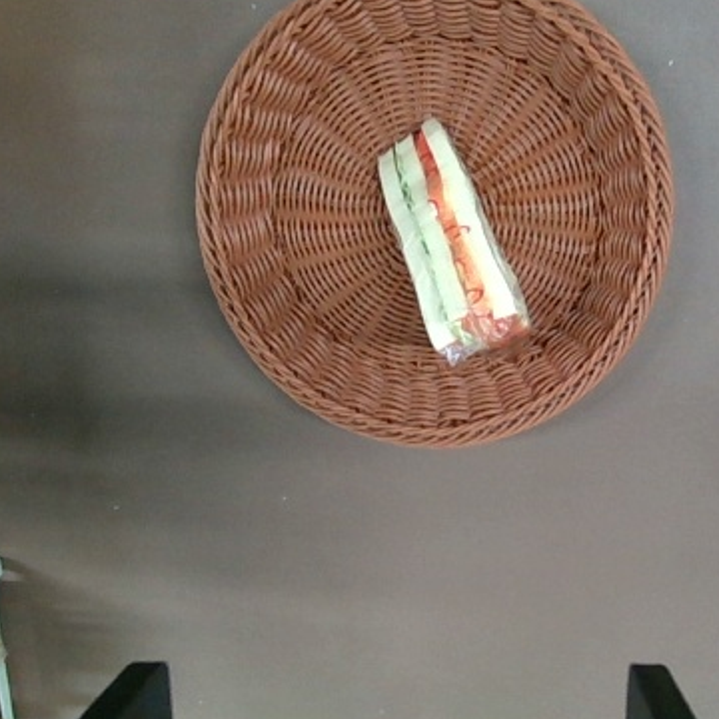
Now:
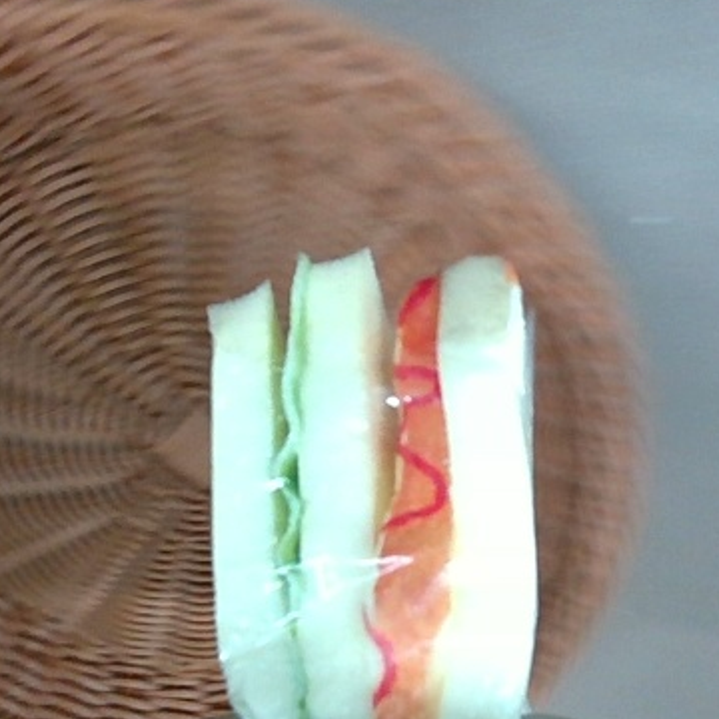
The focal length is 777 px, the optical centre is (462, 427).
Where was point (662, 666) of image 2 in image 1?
[717, 360]
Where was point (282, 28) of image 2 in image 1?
out of view
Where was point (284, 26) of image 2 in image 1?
out of view
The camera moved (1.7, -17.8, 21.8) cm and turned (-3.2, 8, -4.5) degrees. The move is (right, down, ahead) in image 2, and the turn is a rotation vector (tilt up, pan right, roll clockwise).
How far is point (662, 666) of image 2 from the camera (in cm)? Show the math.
Same point in image 1: (717, 360)
Lens distortion: small
Corrected for the turn = (717, 360) rotated by (3.2, -8, 4.5) degrees = (608, 335)
Disparity in y = 335 − 666 = -331 px
Pixels from centre = 335 − 427 = -92 px
Depth = (focal length × move down − pixels from centre × move ahead) ÷ disparity = (777 × (-17.8) − (-92) × 21.8) ÷ (-331) = (-13830.6 − (-2005.6)) ÷ (-331) = -11825 ÷ (-331) = 35.7 cm
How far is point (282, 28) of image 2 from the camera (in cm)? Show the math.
Same point in image 1: out of view, so can't triangulate
Depth by eye ≈ 19.9 cm
